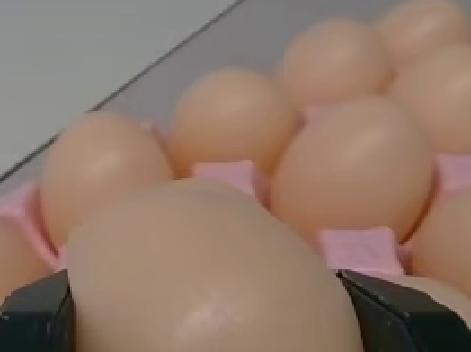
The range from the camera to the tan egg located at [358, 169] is 172 millimeters.
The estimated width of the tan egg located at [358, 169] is 39 millimeters.
